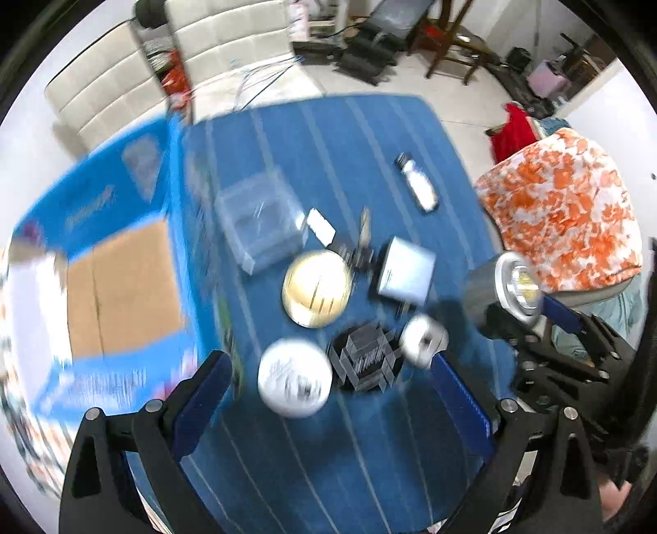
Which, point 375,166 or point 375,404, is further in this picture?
point 375,166

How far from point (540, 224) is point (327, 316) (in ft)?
1.994

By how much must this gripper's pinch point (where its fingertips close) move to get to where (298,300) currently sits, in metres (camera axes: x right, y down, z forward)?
(-0.029, -0.015, 0.099)

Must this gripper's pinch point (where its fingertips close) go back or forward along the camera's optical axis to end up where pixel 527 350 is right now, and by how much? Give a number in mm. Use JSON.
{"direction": "back", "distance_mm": 21}

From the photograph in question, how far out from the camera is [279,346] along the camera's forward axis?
212mm

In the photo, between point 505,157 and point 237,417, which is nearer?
point 237,417

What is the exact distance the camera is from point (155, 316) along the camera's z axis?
229mm

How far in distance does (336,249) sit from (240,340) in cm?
13.8

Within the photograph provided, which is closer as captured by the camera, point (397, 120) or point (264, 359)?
point (264, 359)

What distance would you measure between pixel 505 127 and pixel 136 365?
5.824 ft

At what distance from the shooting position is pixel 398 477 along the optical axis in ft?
0.765

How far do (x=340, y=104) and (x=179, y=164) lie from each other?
0.810 ft

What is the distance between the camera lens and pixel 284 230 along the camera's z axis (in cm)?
20.4

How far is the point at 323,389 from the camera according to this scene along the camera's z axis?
0.689 ft

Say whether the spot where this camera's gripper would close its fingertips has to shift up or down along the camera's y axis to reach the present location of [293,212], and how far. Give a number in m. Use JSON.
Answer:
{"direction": "up", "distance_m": 0.091}

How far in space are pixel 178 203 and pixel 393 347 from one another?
0.719 feet

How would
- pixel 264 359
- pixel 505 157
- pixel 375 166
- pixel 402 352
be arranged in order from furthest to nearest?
pixel 505 157, pixel 375 166, pixel 402 352, pixel 264 359

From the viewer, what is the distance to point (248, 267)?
0.816ft

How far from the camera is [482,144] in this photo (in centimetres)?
119.5

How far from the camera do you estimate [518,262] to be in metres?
0.157

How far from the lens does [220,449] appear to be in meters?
0.220

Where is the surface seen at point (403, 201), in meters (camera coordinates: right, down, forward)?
(0.087, -0.092, 0.280)

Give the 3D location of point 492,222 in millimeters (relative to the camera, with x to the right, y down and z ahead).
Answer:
(473, -167, 615)

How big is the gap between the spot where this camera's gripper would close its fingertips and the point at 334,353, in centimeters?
9.9

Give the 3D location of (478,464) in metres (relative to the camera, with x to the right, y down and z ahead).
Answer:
(0.214, 0.267, 0.242)

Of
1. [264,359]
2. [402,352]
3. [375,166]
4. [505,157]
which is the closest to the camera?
[264,359]

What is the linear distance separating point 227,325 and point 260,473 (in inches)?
7.20
